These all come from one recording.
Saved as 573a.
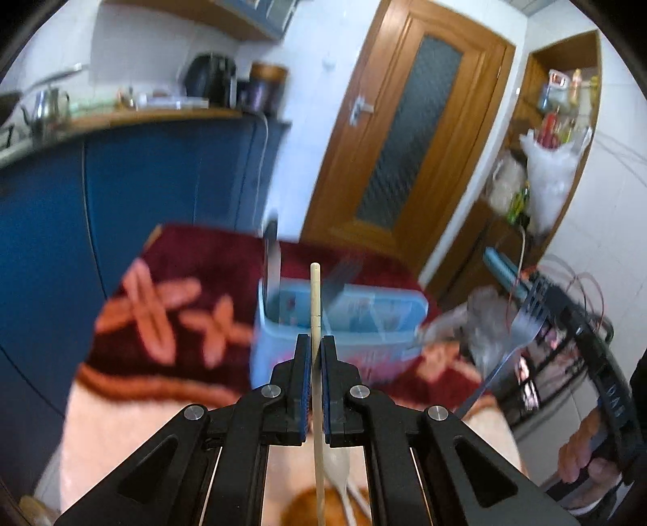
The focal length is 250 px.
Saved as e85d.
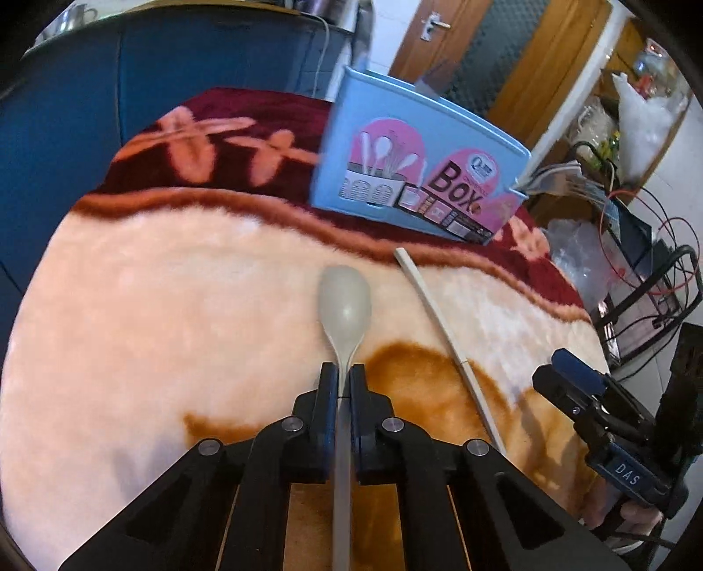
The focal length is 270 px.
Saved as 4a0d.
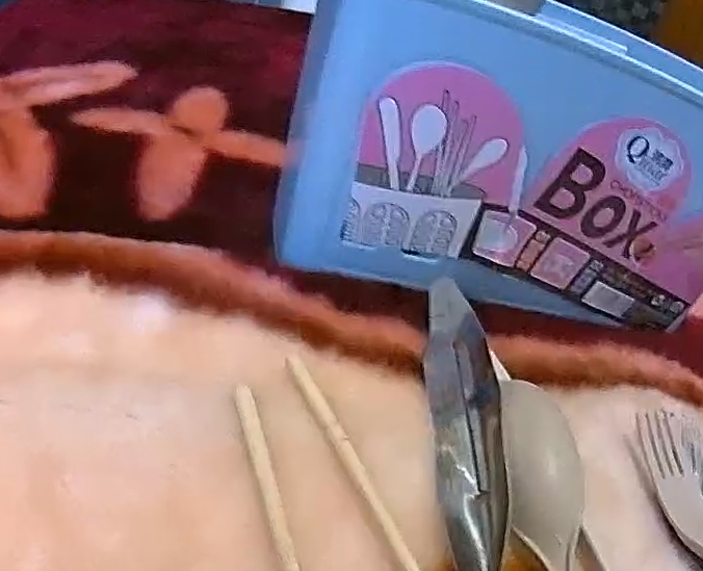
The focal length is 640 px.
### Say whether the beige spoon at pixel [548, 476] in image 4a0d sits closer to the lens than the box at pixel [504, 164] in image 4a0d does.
yep

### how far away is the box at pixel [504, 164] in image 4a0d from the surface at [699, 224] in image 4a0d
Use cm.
9.0

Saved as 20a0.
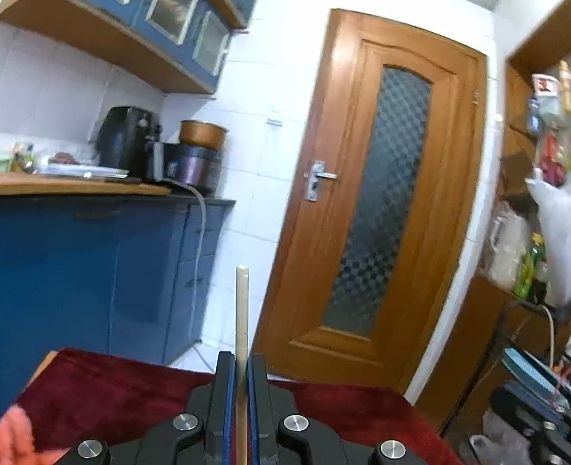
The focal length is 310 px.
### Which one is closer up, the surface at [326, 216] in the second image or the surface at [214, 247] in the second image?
surface at [214, 247] in the second image

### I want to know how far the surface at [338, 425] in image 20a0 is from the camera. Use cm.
34.6

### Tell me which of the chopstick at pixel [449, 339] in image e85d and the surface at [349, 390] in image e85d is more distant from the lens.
chopstick at pixel [449, 339] in image e85d

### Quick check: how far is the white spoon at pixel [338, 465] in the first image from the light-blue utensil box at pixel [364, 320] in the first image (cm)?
16.4

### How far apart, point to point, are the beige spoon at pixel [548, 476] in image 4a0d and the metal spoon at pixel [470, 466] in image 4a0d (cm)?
2.2

